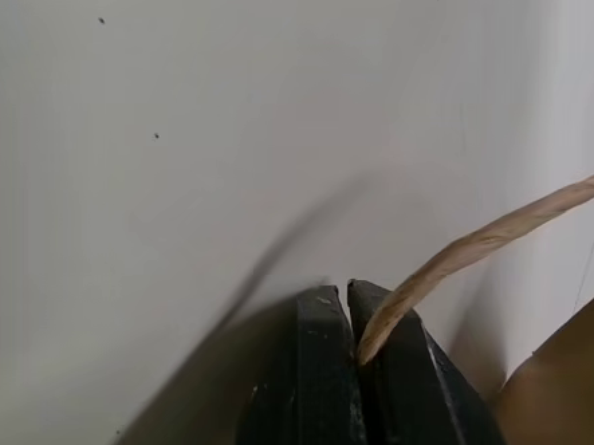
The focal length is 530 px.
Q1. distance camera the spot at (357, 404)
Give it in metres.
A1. The depth is 0.064 metres.

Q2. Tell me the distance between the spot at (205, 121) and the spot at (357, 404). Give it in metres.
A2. Roughly 0.045 metres in a straight line.

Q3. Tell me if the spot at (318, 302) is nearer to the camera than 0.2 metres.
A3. yes

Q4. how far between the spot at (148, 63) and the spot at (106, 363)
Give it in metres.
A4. Approximately 0.041 metres.

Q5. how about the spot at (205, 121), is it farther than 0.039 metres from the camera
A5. yes

